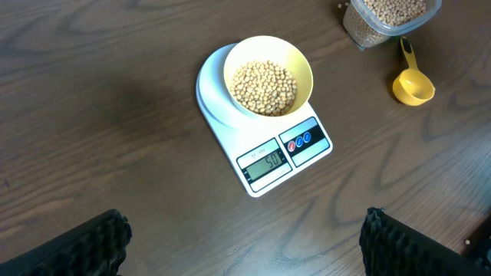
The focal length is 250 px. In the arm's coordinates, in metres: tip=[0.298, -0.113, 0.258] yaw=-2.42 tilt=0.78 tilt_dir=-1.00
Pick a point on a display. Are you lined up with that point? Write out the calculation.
Display: pixel (266, 162)
Going straight down, the gripper lands at: (218, 221)
Error right in the picture ≈ 0.065 m
Error up in the picture ≈ 0.081 m
Picture right, in the arm's axes = (cos(yaw), sin(yaw)) = (cos(-2.42), sin(-2.42)) = (-0.751, -0.661)
Picture up, in the arm's axes = (-sin(yaw), cos(yaw)) = (0.661, -0.751)
Move = error right × picture right + error up × picture up = 0.065 × (-0.751, -0.661) + 0.081 × (0.661, -0.751) = (0.005, -0.104) m
New position = tip + move = (0.298, -0.113) + (0.005, -0.104) = (0.303, -0.217) m
Distance to move = √(0.005² + (-0.104)²) = 0.104 m
Lined up (within 0.02 m)? 0.104 ≥ 0.02, so no
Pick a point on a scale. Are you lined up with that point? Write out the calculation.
Scale: pixel (307, 149)
Going straight down, the gripper lands at: (218, 221)
Error right in the picture ≈ 0.128 m
Error up in the picture ≈ 0.103 m
Picture right, in the arm's axes = (cos(yaw), sin(yaw)) = (cos(-2.42), sin(-2.42)) = (-0.751, -0.661)
Picture up, in the arm's axes = (-sin(yaw), cos(yaw)) = (0.661, -0.751)
Move = error right × picture right + error up × picture up = 0.128 × (-0.751, -0.661) + 0.103 × (0.661, -0.751) = (-0.028, -0.162) m
New position = tip + move = (0.298, -0.113) + (-0.028, -0.162) = (0.270, -0.275) m
Distance to move = √((-0.028)² + (-0.162)²) = 0.164 m
Lined up (within 0.02 m)? 0.164 ≥ 0.02, so no
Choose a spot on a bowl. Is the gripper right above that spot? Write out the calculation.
Bowl: pixel (303, 64)
Going straight down, the gripper lands at: (218, 221)
Error right in the picture ≈ 0.104 m
Error up in the picture ≈ 0.206 m
Picture right, in the arm's axes = (cos(yaw), sin(yaw)) = (cos(-2.42), sin(-2.42)) = (-0.751, -0.661)
Picture up, in the arm's axes = (-sin(yaw), cos(yaw)) = (0.661, -0.751)
Move = error right × picture right + error up × picture up = 0.104 × (-0.751, -0.661) + 0.206 × (0.661, -0.751) = (0.058, -0.223) m
New position = tip + move = (0.298, -0.113) + (0.058, -0.223) = (0.356, -0.336) m
Distance to move = √(0.058² + (-0.223)²) = 0.230 m
Lined up (within 0.02 m)? 0.230 ≥ 0.02, so no
